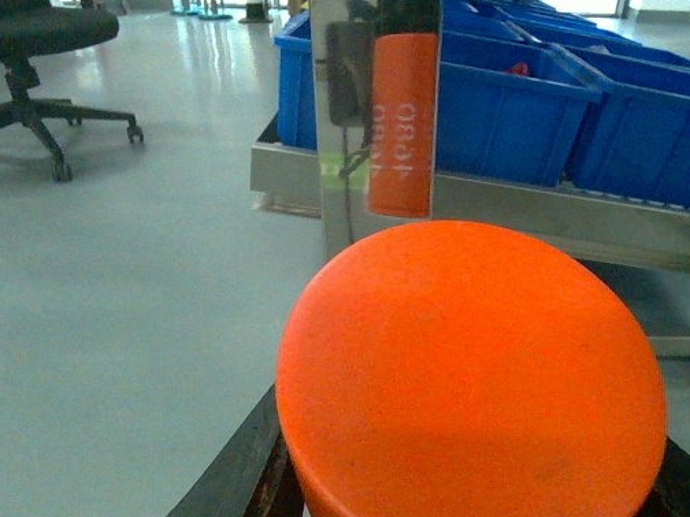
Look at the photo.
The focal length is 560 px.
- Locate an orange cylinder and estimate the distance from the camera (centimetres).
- (473, 397), 6.2cm
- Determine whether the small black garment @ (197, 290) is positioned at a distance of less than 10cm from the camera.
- not visible
